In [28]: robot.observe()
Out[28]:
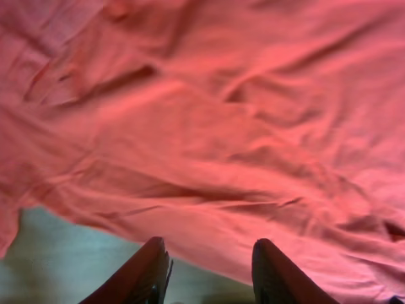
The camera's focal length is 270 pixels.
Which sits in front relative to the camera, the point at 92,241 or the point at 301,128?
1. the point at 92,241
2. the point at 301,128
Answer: 2.
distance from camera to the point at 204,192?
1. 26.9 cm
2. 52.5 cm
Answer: 1.
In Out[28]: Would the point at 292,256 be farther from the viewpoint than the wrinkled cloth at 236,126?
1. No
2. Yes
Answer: 2.
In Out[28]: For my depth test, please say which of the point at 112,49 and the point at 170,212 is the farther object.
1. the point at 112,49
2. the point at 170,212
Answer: 2.
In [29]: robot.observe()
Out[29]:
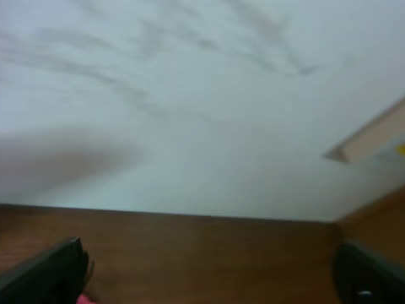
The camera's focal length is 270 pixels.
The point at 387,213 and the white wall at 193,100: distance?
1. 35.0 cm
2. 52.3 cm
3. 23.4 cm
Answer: 1.
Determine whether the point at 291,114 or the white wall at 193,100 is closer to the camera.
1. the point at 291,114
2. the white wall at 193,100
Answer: 2.
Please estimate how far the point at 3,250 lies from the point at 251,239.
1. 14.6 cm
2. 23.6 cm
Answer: 2.
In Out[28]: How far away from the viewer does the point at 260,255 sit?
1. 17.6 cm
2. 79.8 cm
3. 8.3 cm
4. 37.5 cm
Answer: 3.
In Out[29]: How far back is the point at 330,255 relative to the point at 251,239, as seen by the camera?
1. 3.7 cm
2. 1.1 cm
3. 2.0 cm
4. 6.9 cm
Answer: 4.
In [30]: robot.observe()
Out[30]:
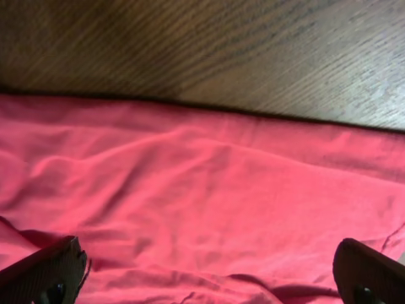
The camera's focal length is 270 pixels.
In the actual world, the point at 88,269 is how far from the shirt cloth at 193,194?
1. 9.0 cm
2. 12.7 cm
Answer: 2.
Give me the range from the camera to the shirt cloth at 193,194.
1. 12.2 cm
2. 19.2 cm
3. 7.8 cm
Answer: 2.
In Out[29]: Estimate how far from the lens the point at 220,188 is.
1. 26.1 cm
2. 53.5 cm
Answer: 1.
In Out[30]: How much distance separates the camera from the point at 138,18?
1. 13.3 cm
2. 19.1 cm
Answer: 1.
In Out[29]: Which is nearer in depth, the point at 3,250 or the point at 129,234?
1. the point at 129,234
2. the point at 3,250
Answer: 2.
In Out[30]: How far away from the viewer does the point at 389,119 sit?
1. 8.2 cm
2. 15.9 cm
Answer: 2.
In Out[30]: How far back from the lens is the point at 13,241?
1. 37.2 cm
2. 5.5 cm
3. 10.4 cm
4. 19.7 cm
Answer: 4.
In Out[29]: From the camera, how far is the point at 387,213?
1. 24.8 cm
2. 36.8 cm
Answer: 2.
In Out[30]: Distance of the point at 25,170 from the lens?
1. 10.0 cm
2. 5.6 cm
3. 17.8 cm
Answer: 3.
